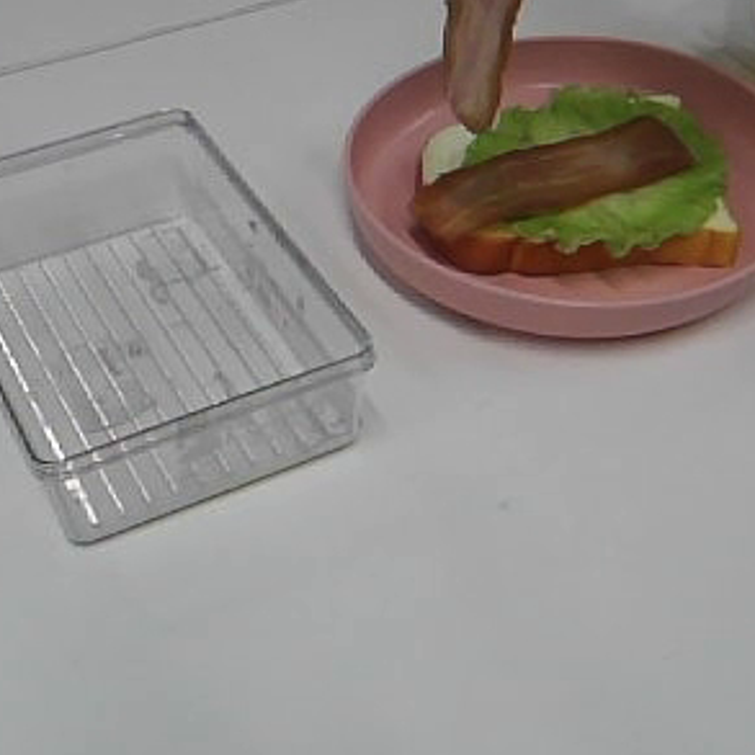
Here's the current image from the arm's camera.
If the bacon strip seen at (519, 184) were shoved to the left across the picture, would it head toward the edge or the middle? Answer: The middle
From which side should air be blown at the bacon strip to move it away from the photo's middle, left or right? Answer: Left
